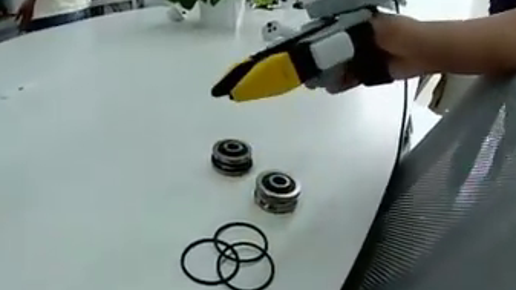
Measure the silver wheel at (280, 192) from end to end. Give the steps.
True size: about 3.8 cm
Opposite edges: (256, 186), (297, 197)
Size in the image = sqrt((297 - 256)^2 + (197 - 186)^2) = 42 px
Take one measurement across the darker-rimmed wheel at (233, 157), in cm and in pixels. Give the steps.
True size: about 4.0 cm
Opposite edges: (212, 157), (251, 157)
Size in the image = 251 - 212 = 39 px
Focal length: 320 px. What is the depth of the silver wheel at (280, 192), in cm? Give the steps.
Depth = focal length * true size / size in the image = 320 * 3.8 / 42 = 29.0 cm
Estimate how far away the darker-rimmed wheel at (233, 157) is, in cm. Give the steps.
Depth = focal length * true size / size in the image = 320 * 4.0 / 39 = 32.8 cm
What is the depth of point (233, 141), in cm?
34.0
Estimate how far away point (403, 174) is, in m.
0.35
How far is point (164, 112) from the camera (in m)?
0.44
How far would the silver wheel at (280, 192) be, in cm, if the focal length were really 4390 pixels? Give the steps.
Depth = focal length * true size / size in the image = 4390 * 3.8 / 42 = 397.2 cm
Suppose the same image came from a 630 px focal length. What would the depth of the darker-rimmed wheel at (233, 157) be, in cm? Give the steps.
Depth = focal length * true size / size in the image = 630 * 4.0 / 39 = 64.6 cm
